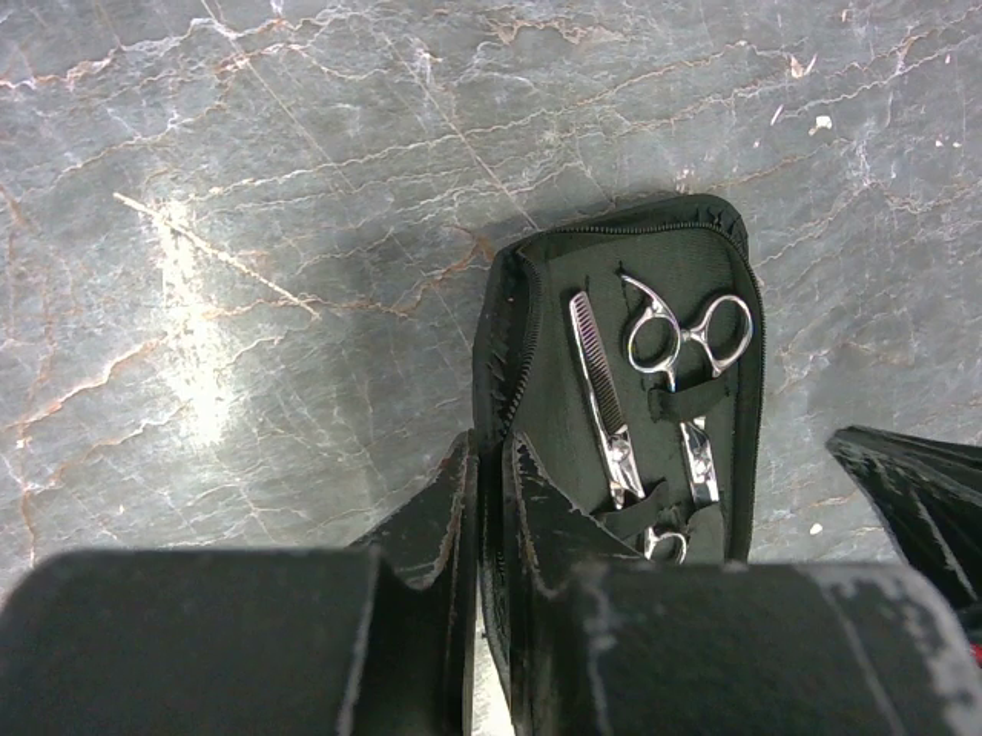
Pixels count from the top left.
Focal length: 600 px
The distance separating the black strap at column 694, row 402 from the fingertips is 14 cm.
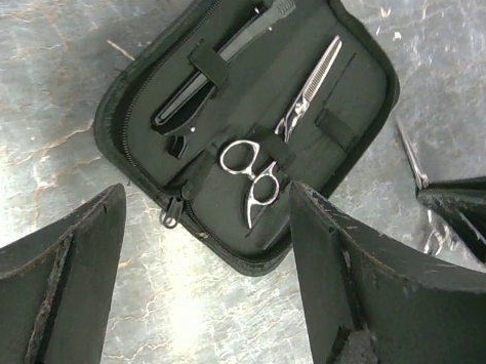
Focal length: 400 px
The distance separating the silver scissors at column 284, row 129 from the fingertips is 17 cm.
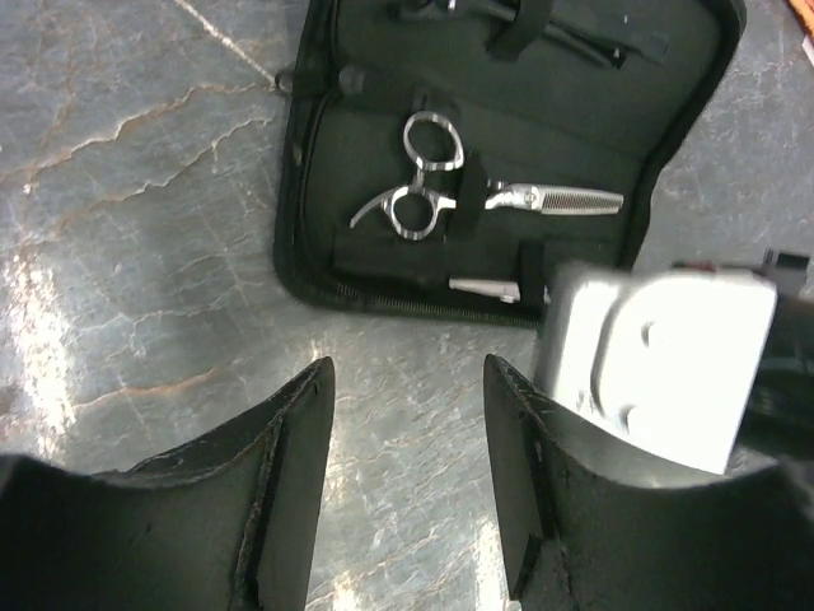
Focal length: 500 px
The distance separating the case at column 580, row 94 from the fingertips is 20 cm.
